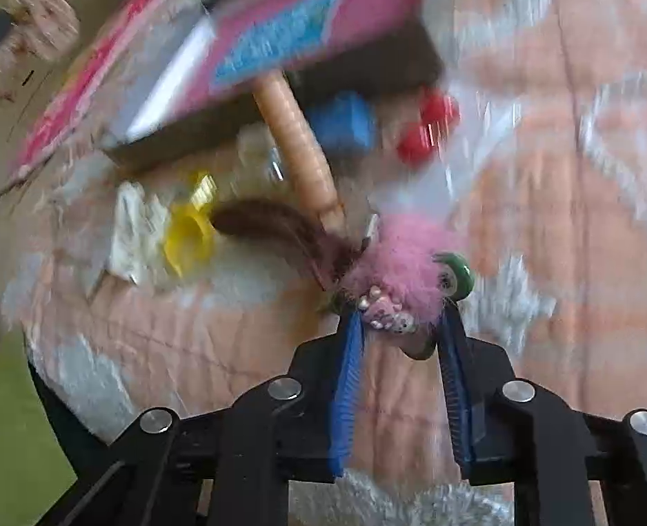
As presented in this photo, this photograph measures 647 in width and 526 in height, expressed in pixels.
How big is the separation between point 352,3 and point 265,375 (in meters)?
0.265

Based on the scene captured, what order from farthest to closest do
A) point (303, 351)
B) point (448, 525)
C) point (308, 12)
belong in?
point (308, 12) > point (448, 525) > point (303, 351)

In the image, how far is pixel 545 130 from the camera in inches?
5.98

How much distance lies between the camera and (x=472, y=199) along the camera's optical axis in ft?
0.524

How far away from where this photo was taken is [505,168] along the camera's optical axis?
6.16 inches

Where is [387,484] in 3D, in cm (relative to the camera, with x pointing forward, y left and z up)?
(14.8, -2.1, -8.7)

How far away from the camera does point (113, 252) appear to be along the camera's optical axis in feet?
0.888

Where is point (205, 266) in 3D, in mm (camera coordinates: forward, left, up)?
(245, 70, -3)

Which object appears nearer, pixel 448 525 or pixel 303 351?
pixel 303 351

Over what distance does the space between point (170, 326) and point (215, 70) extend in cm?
24.3

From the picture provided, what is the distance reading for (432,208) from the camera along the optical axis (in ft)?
0.546

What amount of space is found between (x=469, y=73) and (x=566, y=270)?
11.4cm

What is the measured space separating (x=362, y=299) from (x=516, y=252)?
65mm

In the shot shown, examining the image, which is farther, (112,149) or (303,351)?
(112,149)

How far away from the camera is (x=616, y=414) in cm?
10.5

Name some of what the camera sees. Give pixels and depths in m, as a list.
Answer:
- brown feathery tuft (273, 220): 0.196 m

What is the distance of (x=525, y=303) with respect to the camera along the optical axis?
0.134 m

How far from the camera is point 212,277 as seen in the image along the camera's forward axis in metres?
0.237
